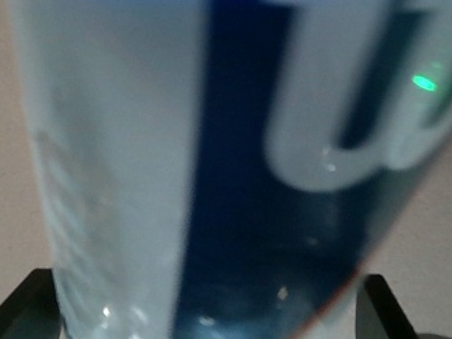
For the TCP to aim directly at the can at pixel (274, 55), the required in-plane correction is 1.8 centimetres right and 7.9 centimetres up.
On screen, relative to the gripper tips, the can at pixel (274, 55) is higher.
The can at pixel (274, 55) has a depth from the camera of 11.6 centimetres.
